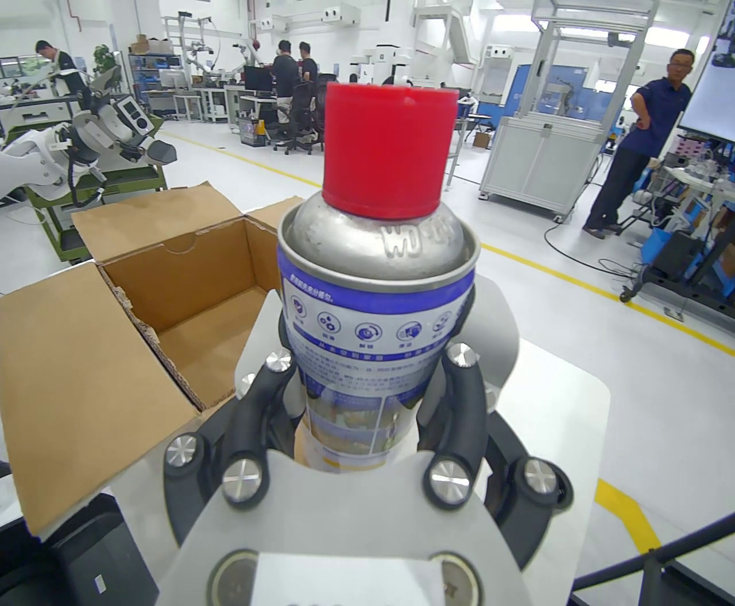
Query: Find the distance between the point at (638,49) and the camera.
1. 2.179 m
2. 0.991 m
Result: 1. 2.179 m
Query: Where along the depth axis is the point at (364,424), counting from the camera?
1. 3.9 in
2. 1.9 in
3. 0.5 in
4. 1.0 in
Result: 1. 3.9 in
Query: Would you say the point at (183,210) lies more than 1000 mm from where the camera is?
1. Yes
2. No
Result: 2. No
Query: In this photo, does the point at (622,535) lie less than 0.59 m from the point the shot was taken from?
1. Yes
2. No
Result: 2. No
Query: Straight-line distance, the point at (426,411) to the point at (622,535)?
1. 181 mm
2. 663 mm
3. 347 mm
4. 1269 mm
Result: 4. 1269 mm
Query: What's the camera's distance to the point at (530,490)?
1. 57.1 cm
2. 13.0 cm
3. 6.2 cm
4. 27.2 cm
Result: 3. 6.2 cm
